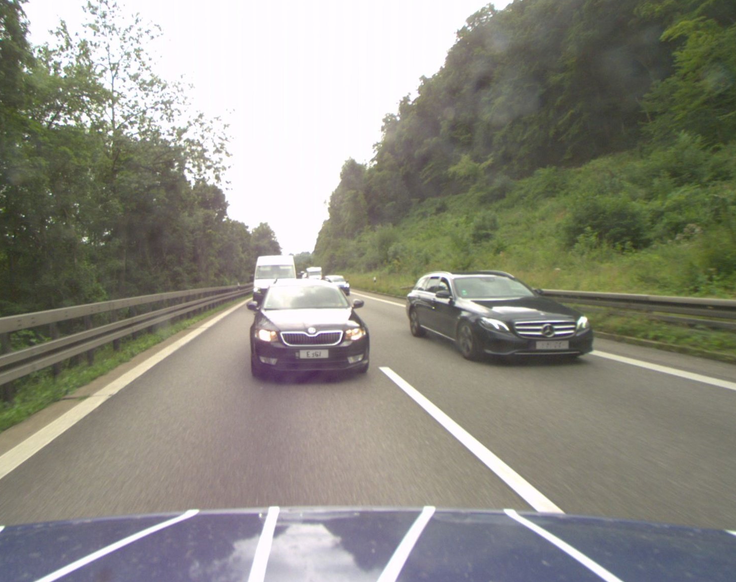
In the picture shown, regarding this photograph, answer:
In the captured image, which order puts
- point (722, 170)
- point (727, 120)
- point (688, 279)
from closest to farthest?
point (688, 279) < point (722, 170) < point (727, 120)

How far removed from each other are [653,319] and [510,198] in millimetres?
77702

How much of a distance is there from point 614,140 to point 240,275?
68909 mm

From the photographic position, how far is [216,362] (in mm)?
8495

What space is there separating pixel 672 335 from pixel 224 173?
21.6 metres

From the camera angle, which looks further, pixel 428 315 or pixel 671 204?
pixel 671 204

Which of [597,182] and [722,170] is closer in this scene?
[722,170]

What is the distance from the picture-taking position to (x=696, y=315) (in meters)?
9.15

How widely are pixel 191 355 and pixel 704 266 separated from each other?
14089 millimetres

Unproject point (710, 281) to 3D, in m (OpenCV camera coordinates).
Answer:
(8.44, -0.28, 13.95)

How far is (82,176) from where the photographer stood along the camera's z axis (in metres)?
19.5

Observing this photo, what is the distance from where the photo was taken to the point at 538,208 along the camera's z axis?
73352 mm

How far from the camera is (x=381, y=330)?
12436 millimetres

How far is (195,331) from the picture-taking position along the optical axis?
1319 centimetres

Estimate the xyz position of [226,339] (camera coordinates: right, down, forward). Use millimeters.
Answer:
(-3805, 1285, 11538)

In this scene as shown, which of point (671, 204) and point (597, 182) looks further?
point (597, 182)

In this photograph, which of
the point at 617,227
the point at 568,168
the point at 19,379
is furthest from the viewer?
the point at 568,168

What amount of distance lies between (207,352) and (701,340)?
28.9 feet

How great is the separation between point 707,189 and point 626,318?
3622cm

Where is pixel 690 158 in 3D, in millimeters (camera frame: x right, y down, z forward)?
(27691, -11913, 47816)

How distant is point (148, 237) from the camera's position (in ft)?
84.9

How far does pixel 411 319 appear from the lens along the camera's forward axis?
11.2 metres

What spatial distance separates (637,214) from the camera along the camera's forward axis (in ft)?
121
